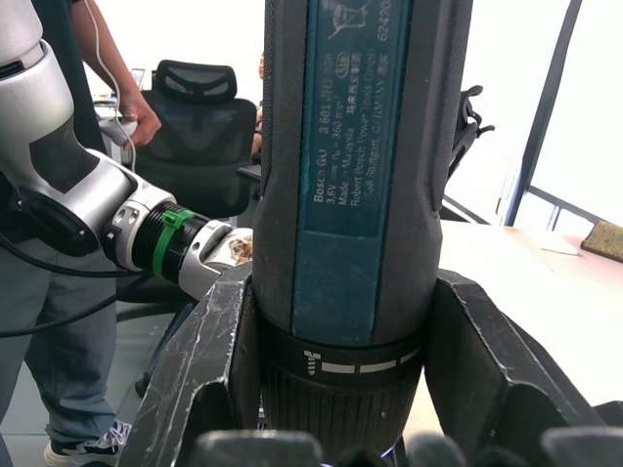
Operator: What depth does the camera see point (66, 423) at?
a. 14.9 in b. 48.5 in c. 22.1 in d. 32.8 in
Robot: d
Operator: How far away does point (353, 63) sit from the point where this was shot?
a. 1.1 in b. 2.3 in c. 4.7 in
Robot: b
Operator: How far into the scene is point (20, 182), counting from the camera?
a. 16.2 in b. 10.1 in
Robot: b
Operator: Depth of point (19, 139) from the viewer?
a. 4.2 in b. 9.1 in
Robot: b
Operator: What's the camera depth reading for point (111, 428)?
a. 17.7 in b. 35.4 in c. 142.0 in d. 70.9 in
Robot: b
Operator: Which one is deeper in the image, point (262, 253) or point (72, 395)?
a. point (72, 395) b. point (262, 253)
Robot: a
